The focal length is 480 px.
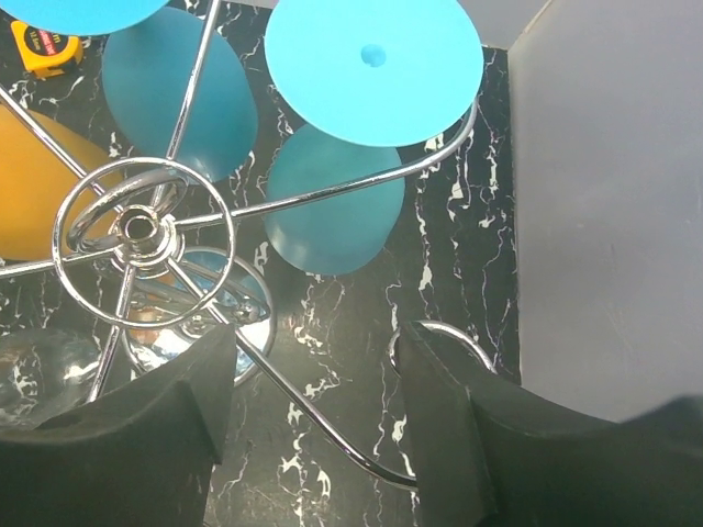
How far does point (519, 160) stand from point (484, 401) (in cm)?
54.3

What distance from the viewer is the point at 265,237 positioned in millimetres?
487

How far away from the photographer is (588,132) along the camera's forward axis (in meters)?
0.456

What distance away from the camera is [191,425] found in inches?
3.66

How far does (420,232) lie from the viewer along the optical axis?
20.96 inches

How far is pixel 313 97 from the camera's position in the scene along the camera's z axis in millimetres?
151

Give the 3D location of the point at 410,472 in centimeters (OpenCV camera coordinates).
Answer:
(5.8, 21.1, 48.0)

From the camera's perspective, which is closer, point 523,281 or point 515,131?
point 523,281

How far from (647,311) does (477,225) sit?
0.214m

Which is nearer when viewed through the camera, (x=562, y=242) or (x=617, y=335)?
(x=617, y=335)

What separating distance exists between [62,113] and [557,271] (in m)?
0.520

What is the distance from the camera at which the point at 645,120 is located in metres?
0.388

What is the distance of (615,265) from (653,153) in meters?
0.092

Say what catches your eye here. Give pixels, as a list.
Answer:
- clear glass (12, 379)
- wine glass rack (138, 228)
- turquoise wine glass (333, 214)
- darker blue glass (176, 93)

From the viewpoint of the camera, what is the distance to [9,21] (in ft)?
1.513

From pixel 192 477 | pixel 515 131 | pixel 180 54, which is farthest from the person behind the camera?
pixel 515 131

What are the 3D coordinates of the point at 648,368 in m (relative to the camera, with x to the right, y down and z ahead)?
(0.222, 0.079, 0.366)

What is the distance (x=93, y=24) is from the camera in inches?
5.60
